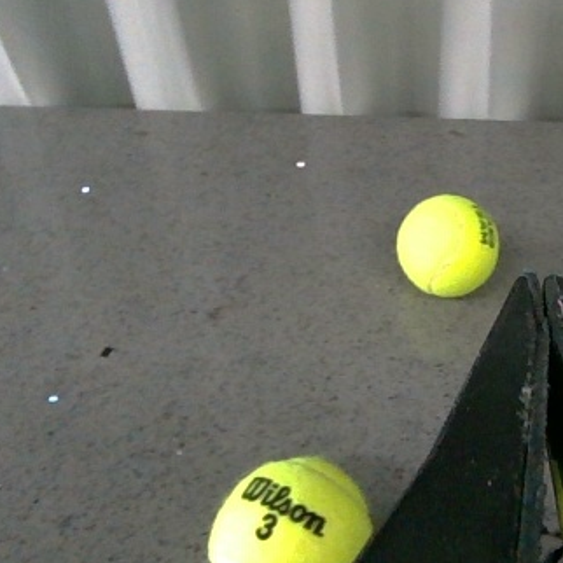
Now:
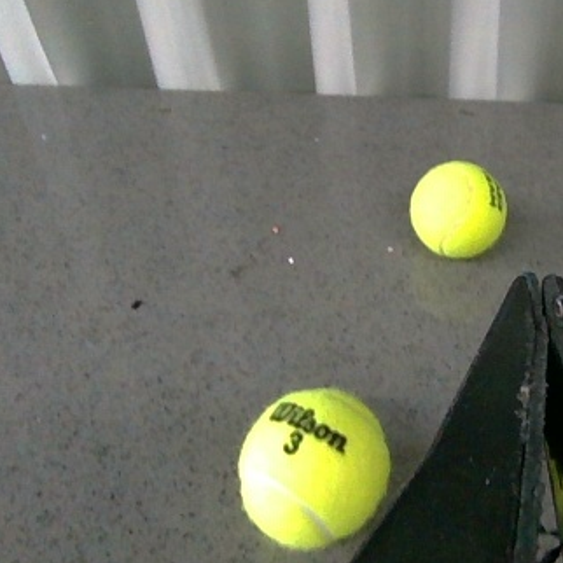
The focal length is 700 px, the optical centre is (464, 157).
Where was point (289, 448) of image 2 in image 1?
[262, 533]
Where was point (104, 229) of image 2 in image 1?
[74, 267]
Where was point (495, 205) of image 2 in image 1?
[486, 242]
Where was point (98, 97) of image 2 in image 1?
[73, 118]
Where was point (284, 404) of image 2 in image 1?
[258, 480]
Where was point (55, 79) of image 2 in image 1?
[26, 99]
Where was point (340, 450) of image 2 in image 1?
[317, 533]
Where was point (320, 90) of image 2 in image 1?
[305, 109]
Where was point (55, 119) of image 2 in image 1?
[26, 144]
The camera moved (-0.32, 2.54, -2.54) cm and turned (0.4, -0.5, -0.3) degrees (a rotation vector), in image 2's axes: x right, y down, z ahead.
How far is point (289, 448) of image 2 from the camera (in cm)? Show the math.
Same point in image 1: (262, 533)
Lens distortion: small
With the camera's turn undone = (262, 533) rotated by (-0.4, 0.5, 0.3) degrees = (266, 537)
Disparity in y = 537 - 448 = 89 px
Pixels from centre = 537 - 157 = 380 px
Depth = (focal length × move down - pixels from centre × move ahead) / disparity = (700 × 2.54 - 380 × (-2.54)) / 89 = (1778 - (-965.2)) / 89 = 2743.2 / 89 = 30.8 cm
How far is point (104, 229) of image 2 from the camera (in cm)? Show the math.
Same point in image 1: (74, 267)
Lens distortion: small
With the camera's turn undone = (74, 267) rotated by (-0.4, 0.5, 0.3) degrees = (81, 269)
Disparity in y = 269 - 229 = 40 px
Pixels from centre = 269 - 157 = 112 px
Depth = (focal length × move down - pixels from centre × move ahead) / disparity = (700 × 2.54 - 112 × (-2.54)) / 40 = (1778 - (-284.48)) / 40 = 2062.48 / 40 = 51.6 cm
